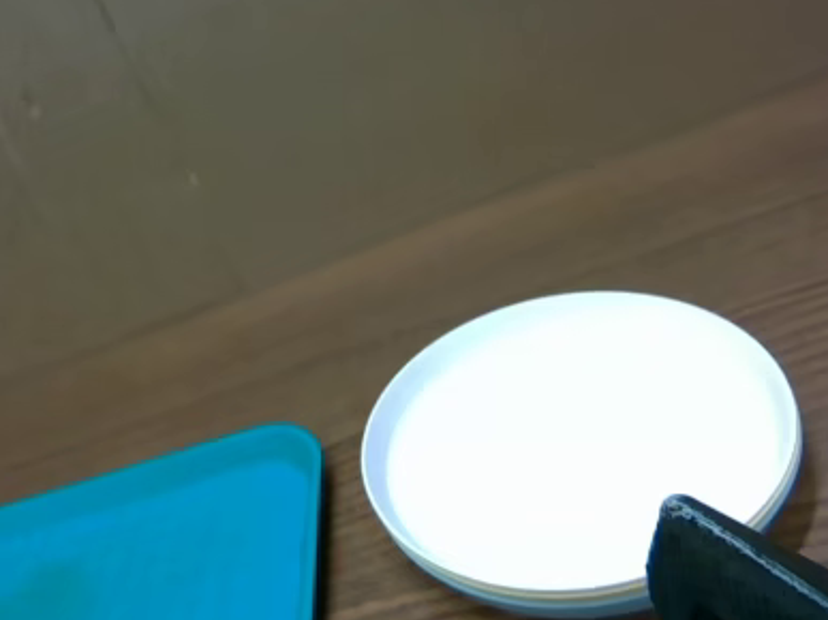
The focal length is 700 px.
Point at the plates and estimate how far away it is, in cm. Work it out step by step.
Pixel: (583, 432)
Endpoints: (413, 560), (749, 336)
Apparent size = √((749 - 413)² + (560 - 336)²) = 404 px
Real size ≈ 17.9 cm
Distance from the camera = focal length · real size / apparent size = 700 · 17.9 / 404 = 31.0 cm
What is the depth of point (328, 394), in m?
0.457
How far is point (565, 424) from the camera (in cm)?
34.1
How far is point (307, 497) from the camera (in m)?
0.374
